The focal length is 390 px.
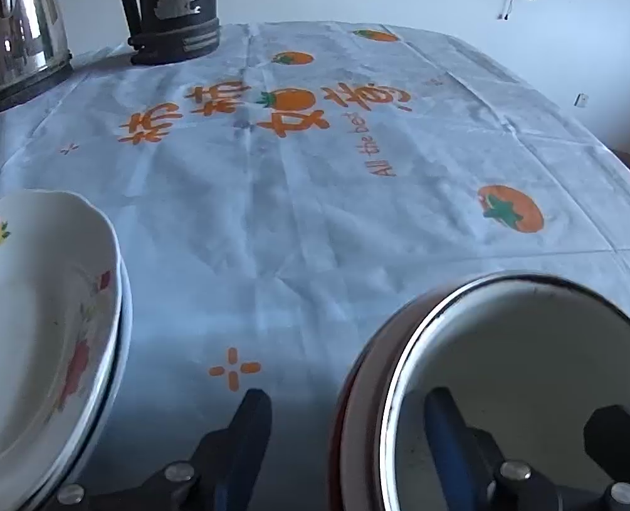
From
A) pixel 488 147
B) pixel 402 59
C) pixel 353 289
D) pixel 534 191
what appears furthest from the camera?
pixel 402 59

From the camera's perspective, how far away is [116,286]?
0.417 ft

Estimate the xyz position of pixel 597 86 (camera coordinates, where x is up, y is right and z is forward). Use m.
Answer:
(1.177, 1.779, 1.815)

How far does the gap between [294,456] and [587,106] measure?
9.023 feet

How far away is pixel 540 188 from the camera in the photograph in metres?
0.27

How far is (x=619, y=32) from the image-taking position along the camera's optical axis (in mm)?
1514

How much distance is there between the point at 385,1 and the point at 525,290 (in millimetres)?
1874

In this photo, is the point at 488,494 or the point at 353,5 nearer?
the point at 488,494

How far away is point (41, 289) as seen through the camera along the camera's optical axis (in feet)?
0.51

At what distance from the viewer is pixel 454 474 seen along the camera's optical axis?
0.07 m

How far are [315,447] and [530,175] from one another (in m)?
0.28

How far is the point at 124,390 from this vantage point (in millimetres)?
143

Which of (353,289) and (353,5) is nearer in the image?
(353,289)

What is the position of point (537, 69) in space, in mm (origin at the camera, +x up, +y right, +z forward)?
(1129, 1242, 1761)

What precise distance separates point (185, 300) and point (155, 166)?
0.13 meters

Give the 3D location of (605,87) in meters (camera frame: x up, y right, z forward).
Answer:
(1.192, 1.853, 1.807)

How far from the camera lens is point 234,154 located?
10.71 inches

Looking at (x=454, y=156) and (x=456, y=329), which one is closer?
(x=456, y=329)

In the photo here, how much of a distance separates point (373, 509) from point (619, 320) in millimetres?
100

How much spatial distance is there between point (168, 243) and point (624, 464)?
0.23 m

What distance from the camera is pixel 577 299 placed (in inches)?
3.95

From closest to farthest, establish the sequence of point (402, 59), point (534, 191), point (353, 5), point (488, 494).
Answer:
point (488, 494)
point (534, 191)
point (402, 59)
point (353, 5)

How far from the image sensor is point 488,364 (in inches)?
4.40
